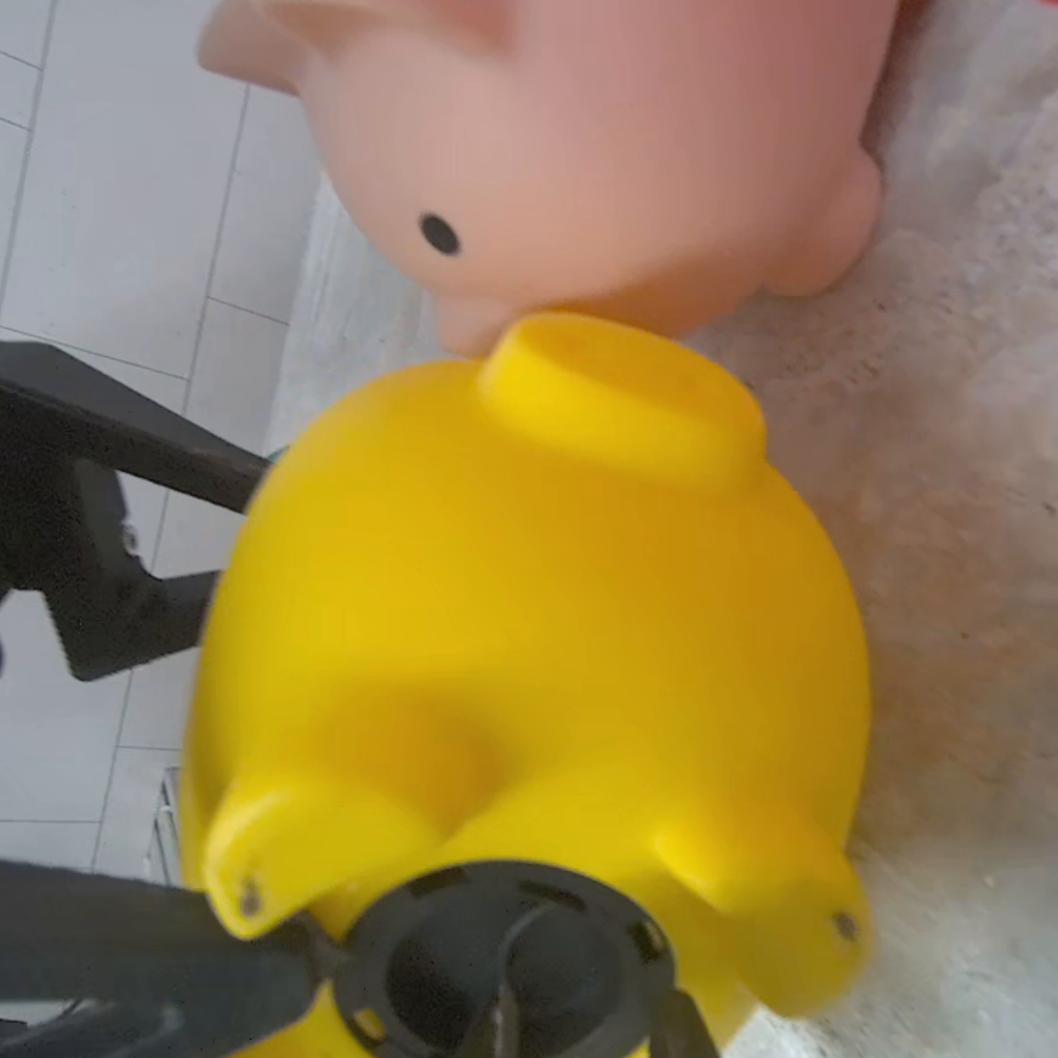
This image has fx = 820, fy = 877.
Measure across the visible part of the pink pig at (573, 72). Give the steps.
Actual size ≈ 12.1 cm
Opposite edges: (220, 72), (879, 72)
Size in pixels = 879 − 220 = 659 px
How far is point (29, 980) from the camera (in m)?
0.087
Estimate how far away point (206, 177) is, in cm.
62.4
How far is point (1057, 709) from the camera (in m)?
0.120
